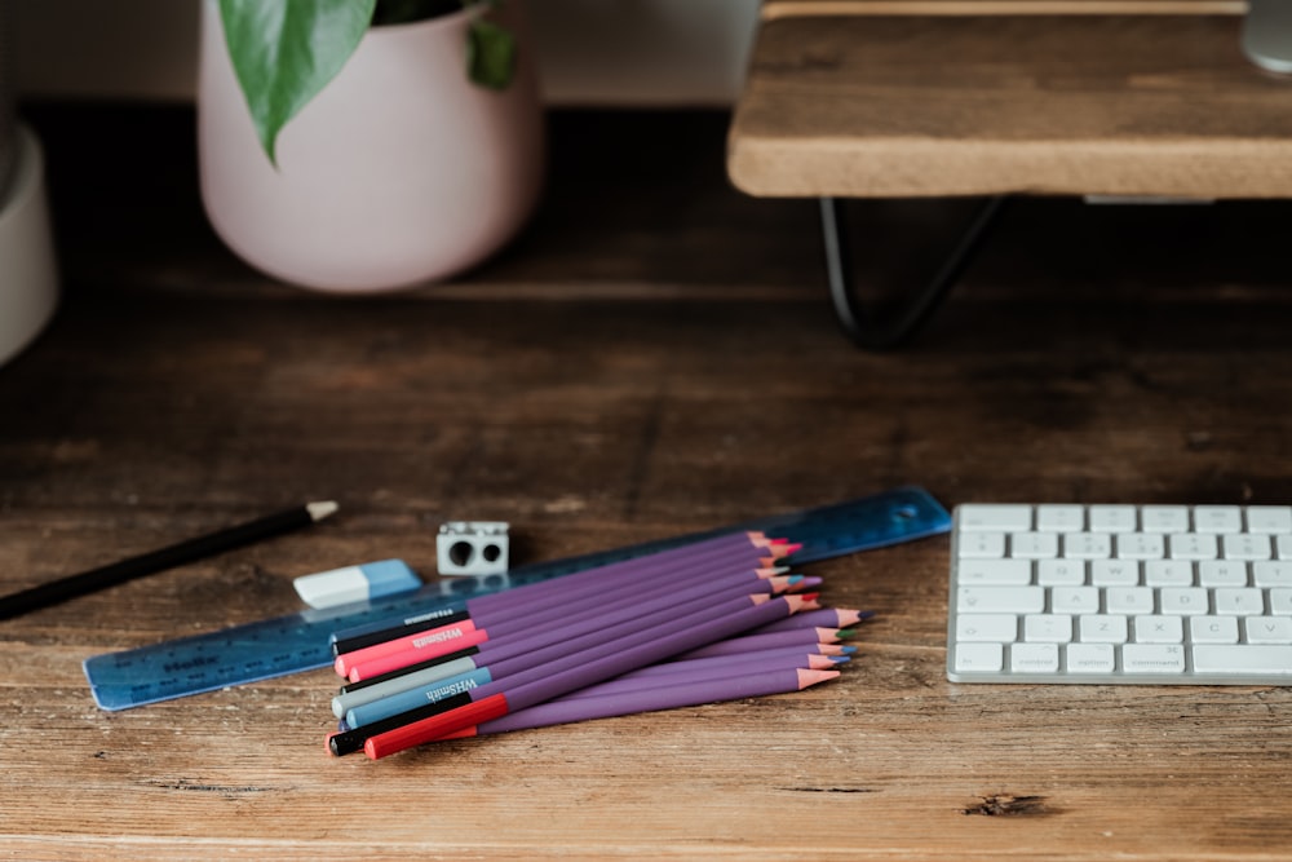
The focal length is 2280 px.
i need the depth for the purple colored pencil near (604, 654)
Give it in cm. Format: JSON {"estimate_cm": 74.3}
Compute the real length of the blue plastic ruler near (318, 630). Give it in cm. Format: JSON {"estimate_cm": 29.2}
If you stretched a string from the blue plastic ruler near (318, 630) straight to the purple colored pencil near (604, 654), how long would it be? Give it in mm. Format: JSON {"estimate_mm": 102}
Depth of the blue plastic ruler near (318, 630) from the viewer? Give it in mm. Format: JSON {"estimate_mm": 772}
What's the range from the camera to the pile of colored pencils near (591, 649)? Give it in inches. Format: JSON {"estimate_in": 29.3}
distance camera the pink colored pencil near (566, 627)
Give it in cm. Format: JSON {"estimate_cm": 75.1}
